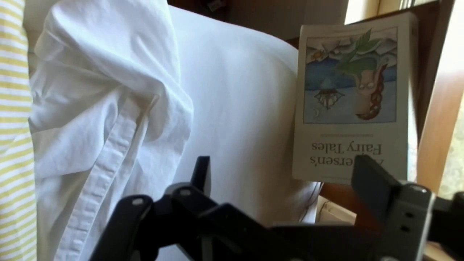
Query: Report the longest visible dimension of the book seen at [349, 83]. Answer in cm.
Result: 19.7 cm
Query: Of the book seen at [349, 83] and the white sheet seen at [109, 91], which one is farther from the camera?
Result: the book
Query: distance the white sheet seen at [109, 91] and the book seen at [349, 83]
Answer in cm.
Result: 26.9 cm
